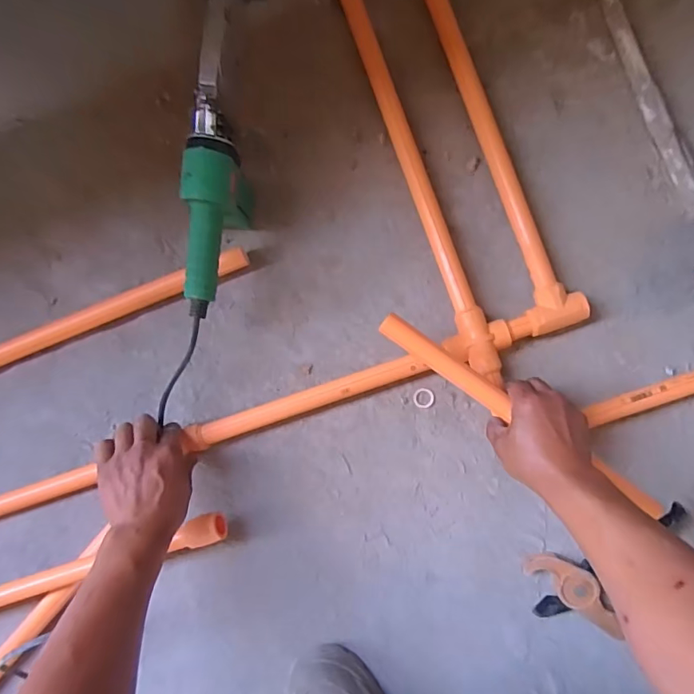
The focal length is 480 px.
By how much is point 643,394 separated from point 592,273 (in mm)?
156

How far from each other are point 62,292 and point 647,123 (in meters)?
0.761

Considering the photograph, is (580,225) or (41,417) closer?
(580,225)

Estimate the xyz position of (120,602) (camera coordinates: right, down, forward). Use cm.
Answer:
(-20.3, 23.0, 42.6)

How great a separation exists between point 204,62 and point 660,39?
533 millimetres

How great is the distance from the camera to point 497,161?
58.6 centimetres

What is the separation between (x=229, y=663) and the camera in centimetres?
59.6

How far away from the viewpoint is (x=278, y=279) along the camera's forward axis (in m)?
0.632

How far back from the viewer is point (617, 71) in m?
0.590

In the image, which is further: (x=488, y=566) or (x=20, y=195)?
(x=20, y=195)

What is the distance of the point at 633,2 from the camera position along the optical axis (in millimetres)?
597

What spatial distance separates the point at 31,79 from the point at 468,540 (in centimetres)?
80.7

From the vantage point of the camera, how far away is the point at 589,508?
393 mm

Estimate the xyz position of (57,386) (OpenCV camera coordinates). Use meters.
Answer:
(-0.379, 0.054, 0.652)

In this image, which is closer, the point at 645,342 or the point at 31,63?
the point at 645,342

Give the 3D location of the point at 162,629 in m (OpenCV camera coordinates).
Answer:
(-0.237, 0.365, 0.607)

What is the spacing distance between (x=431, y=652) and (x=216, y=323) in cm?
49.5

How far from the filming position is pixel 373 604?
576mm

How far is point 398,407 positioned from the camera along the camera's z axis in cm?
59.5

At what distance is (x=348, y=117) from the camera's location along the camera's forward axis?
2.092 feet

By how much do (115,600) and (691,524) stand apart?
628 millimetres
